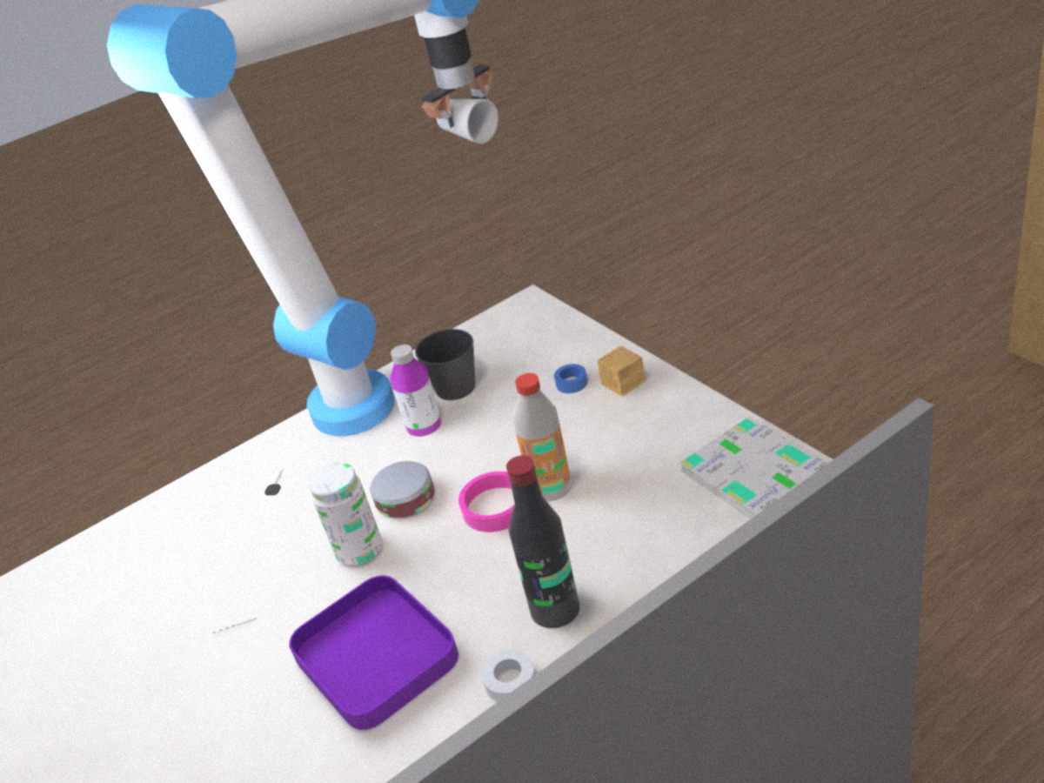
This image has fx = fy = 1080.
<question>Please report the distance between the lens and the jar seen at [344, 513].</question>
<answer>4.4 feet</answer>
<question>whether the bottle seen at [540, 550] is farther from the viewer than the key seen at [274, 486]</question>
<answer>nope</answer>
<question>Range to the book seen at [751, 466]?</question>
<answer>4.5 feet</answer>
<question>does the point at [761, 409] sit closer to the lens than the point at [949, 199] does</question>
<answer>yep</answer>
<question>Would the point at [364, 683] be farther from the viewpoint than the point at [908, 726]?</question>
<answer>nope</answer>
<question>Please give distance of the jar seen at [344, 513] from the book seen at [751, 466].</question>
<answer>1.7 feet</answer>
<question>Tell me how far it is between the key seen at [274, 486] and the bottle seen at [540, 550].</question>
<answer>1.7 feet</answer>
